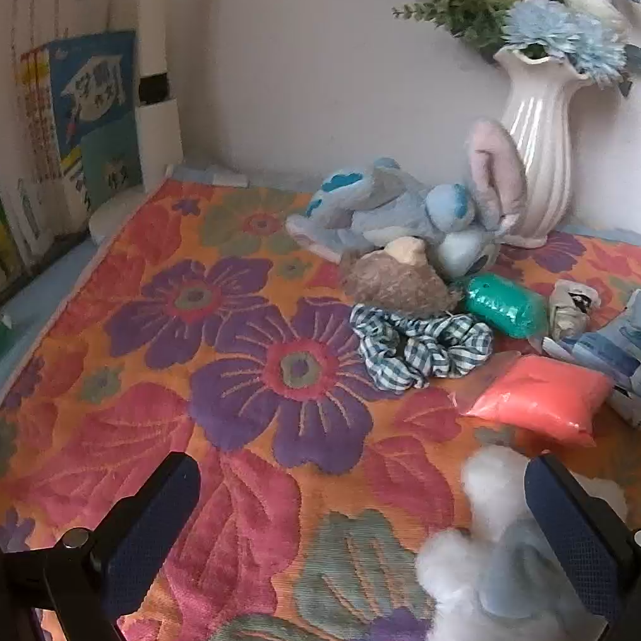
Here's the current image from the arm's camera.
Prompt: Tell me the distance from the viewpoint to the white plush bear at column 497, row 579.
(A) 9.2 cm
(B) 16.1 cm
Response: A

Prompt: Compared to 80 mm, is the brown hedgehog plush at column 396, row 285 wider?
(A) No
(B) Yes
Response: A

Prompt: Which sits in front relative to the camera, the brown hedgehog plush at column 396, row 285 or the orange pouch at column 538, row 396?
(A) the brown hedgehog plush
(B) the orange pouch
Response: B

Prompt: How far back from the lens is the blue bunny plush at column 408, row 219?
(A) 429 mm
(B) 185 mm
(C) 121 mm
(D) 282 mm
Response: B

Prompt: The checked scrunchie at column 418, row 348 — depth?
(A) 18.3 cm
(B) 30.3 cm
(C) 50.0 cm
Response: A

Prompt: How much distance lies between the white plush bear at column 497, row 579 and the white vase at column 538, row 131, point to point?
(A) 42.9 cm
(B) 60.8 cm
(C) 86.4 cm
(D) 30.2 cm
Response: D

